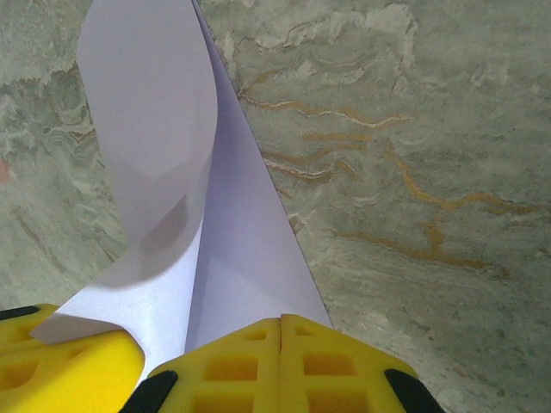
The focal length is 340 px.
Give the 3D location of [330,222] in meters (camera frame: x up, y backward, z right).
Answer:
(-0.005, -0.108, 0.017)

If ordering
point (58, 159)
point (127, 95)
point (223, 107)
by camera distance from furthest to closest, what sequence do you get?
point (58, 159)
point (127, 95)
point (223, 107)

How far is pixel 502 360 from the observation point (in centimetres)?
8.3

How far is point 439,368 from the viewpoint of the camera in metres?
0.092

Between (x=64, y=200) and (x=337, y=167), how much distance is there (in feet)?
0.733

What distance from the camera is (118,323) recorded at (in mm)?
100

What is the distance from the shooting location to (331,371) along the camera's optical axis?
73 millimetres

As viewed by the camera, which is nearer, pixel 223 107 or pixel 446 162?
pixel 446 162

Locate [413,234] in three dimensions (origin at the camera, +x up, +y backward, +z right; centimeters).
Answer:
(-0.8, -9.2, 3.8)

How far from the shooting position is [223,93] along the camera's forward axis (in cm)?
12.8

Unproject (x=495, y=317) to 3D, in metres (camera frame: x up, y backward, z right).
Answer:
(-0.027, -0.082, 0.054)

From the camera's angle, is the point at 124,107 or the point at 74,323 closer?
the point at 74,323

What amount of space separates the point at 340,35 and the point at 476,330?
88mm

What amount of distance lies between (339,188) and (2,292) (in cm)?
48.4

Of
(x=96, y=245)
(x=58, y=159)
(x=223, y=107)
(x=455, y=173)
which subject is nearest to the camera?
(x=455, y=173)

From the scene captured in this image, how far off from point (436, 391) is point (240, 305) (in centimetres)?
7.5

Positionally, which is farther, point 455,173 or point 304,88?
point 304,88

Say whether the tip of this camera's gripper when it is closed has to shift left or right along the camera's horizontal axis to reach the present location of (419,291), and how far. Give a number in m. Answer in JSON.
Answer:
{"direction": "right", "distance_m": 0.039}

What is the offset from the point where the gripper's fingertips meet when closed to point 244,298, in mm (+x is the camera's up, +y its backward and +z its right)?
(-2, -42, -14)

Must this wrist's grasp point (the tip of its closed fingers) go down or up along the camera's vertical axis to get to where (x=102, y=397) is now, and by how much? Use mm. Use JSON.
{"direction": "down", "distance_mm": 17}

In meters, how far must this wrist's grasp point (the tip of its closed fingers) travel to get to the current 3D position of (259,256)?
0.039

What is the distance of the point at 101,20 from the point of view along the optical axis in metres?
0.176

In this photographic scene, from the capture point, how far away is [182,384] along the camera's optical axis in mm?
60

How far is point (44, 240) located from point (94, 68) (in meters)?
0.173

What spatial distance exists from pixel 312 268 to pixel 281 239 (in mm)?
15

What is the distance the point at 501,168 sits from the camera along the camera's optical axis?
7.7 cm

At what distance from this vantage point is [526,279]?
0.077 metres
